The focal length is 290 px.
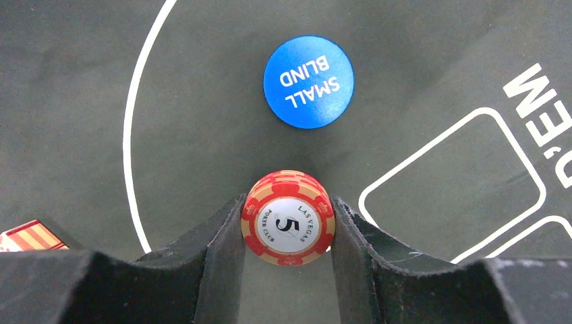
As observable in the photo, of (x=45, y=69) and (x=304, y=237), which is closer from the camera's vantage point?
(x=304, y=237)

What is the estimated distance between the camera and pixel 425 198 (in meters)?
0.171

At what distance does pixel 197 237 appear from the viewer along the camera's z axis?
0.087 m

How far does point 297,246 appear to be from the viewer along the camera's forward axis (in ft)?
0.278

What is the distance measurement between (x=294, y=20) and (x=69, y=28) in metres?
0.122

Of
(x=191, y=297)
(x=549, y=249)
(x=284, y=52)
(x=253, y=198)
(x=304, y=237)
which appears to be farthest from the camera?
(x=549, y=249)

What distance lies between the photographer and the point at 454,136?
0.165 m

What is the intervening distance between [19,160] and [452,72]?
0.252m

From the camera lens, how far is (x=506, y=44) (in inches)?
6.17

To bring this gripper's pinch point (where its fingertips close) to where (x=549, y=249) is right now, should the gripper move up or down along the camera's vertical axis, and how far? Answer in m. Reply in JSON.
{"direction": "down", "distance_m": 0.024}

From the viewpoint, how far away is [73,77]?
16.1 cm

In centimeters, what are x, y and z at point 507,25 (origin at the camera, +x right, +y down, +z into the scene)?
(11.6, -7.5, 15.5)

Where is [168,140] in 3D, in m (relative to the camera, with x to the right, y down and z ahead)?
(-0.070, -0.014, 0.167)

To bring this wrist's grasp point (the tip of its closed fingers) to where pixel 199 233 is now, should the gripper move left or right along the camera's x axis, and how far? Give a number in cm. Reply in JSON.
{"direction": "left", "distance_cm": 2.7}

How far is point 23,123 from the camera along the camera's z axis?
0.544ft

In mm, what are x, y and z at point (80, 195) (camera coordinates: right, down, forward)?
(-125, 17, 172)

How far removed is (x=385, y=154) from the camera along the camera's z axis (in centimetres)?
16.7

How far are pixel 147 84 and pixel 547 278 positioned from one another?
179 mm

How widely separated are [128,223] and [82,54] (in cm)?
9.9

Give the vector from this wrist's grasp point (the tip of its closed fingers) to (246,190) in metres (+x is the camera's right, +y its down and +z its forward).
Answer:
(-0.024, -0.012, 0.023)

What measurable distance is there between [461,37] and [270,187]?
132 mm

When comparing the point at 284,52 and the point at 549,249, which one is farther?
the point at 549,249

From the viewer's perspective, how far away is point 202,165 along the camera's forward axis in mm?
169

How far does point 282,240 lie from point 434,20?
144 mm

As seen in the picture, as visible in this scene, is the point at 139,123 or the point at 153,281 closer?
the point at 153,281

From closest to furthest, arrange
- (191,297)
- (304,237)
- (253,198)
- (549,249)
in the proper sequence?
(191,297) → (304,237) → (253,198) → (549,249)

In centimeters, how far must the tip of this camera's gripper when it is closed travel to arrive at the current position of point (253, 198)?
3.5
